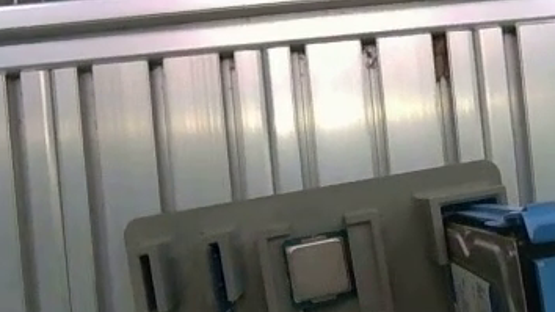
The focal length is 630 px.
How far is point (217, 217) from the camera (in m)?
0.336
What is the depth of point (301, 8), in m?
0.355
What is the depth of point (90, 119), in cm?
35.0
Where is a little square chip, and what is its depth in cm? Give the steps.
Position in the image: (317, 268)
Edge pixels: (312, 238), (324, 300)
Apparent size = √((324 − 312)² + (300 − 238)²) = 63 px
Actual size ≈ 3.3 cm
Distance from the camera = focal length × actual size / apparent size = 630 × 3.3 / 63 = 33.0 cm
